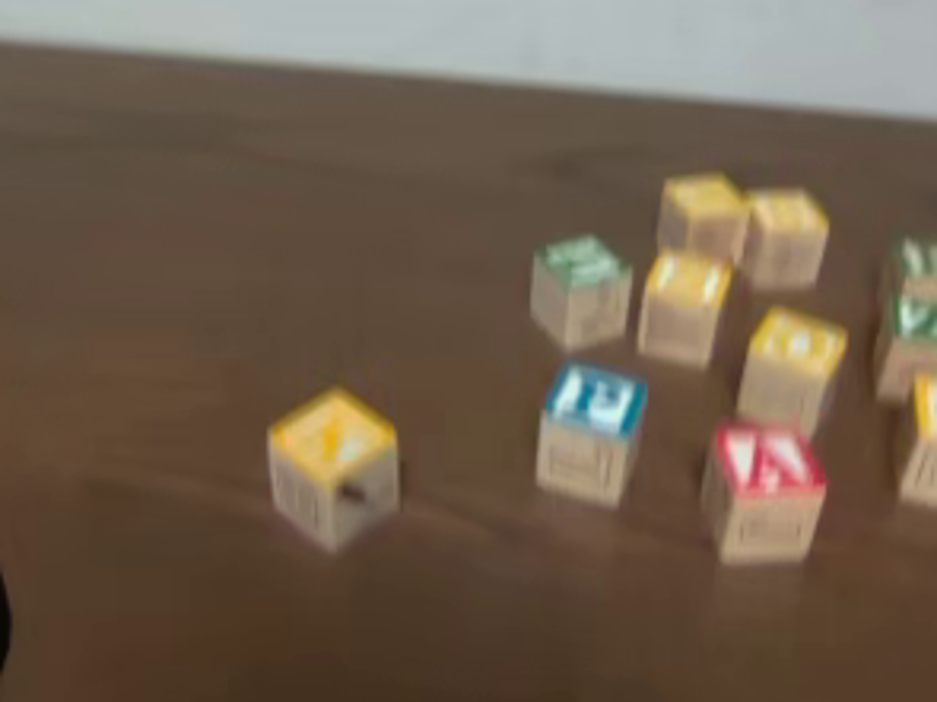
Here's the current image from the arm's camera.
Question: open gripper how much for the yellow block at (338, 436)? [metres]
Answer: 0.029 m

